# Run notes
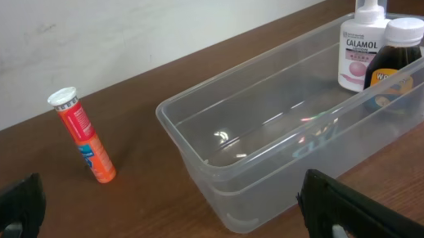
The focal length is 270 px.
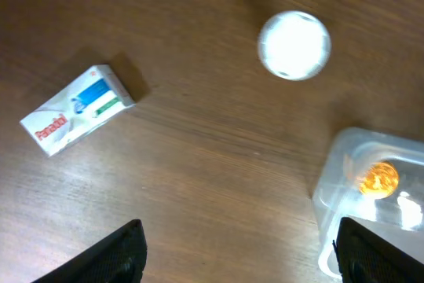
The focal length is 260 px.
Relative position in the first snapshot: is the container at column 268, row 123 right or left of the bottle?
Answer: Left.
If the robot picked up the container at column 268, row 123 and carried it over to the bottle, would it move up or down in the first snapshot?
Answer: Up.
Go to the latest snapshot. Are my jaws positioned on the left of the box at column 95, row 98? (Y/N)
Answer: N.
